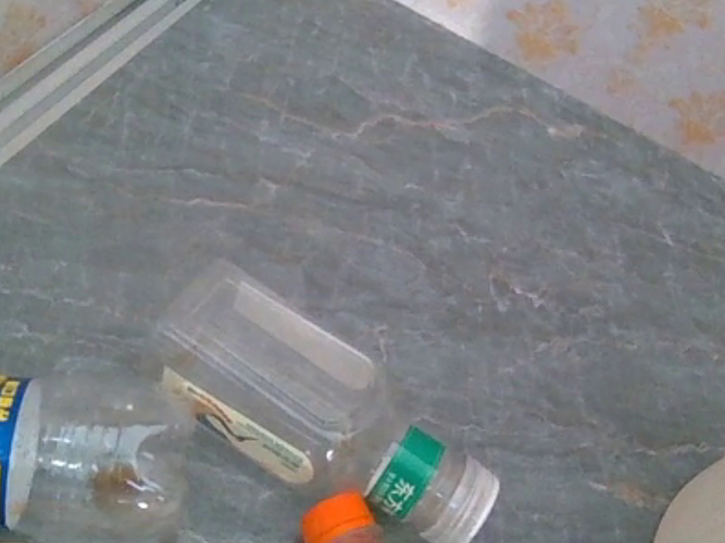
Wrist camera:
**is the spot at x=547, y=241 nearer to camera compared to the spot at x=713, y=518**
No.

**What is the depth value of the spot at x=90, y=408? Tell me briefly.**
Maybe 26.9 centimetres.

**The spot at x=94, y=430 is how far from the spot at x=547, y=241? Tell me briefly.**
Estimated: 31.4 centimetres.

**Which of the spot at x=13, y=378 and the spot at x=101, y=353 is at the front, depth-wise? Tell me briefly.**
the spot at x=13, y=378

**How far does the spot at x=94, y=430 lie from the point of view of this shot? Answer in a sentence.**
The depth is 26.3 centimetres.

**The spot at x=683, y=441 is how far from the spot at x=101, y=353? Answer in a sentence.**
I'd say 32.2 centimetres.

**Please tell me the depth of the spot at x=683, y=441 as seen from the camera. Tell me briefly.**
40.9 centimetres or so.

